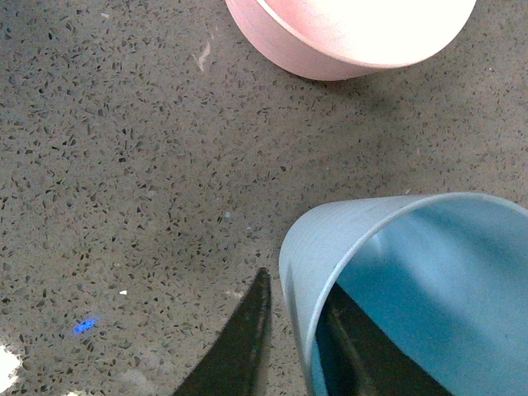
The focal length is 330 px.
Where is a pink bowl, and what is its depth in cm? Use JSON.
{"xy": [355, 34], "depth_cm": 16.6}
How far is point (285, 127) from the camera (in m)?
0.162
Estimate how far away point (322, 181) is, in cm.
16.7
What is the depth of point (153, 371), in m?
0.139
